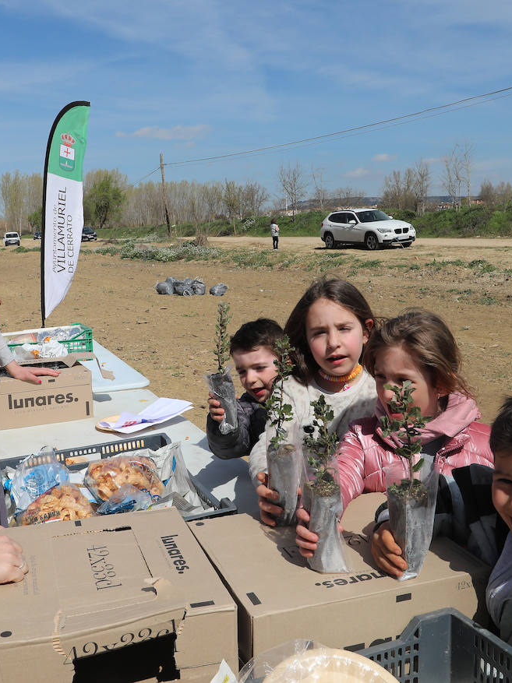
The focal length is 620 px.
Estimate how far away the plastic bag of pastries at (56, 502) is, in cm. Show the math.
Edge pixels: (18, 518), (94, 510)
Real size ~ 22.7 cm
Size in the image = sqrt((94 - 18)**2 + (518 - 510)**2) = 76 px
Depth = focal length * real size / size in the image = 620 * 22.7 / 76 = 185.2 cm
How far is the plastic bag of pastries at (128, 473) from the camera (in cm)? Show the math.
Edge pixels: (84, 481), (158, 475)
Real size ~ 25.0 cm
Size in the image = sqrt((158 - 84)**2 + (481 - 475)**2) = 74 px
Depth = focal length * real size / size in the image = 620 * 25.0 / 74 = 209.5 cm
